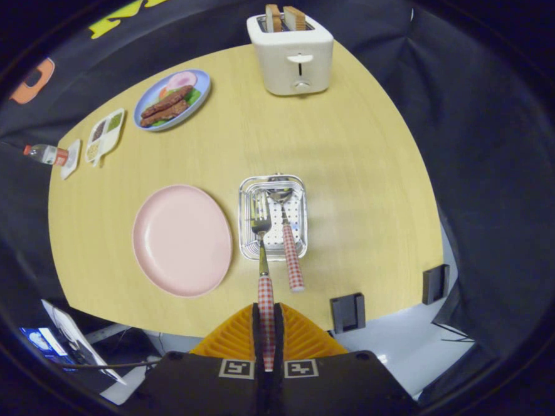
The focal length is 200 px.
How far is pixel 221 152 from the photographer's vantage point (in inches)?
13.19

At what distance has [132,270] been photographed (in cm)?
32.0

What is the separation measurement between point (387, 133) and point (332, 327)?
41.2 cm

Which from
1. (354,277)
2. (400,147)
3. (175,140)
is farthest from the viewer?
(175,140)

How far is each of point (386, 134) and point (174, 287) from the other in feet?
1.644

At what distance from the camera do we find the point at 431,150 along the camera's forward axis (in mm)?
684

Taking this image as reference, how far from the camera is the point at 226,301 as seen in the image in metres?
0.298

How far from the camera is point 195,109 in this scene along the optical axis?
13.80 inches

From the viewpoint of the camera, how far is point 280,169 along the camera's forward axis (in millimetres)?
323

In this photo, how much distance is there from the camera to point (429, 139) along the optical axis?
65.6 centimetres

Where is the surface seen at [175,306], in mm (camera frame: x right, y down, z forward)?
(-192, 210, 302)

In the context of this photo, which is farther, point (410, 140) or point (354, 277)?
point (410, 140)

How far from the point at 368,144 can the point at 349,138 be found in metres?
0.036

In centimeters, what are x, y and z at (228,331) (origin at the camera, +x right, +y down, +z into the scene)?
(-2.7, 7.8, 8.8)

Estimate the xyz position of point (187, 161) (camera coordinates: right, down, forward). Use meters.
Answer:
(-0.164, -0.099, 0.338)

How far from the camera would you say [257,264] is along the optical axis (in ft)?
1.007

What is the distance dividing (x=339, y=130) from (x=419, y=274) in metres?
0.328

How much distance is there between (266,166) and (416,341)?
901mm

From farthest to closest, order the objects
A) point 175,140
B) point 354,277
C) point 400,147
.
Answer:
point 175,140, point 400,147, point 354,277

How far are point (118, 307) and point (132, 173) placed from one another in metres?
0.371

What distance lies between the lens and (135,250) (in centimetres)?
29.4

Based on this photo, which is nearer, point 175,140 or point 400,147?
point 400,147

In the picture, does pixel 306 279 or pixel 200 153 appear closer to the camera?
pixel 306 279
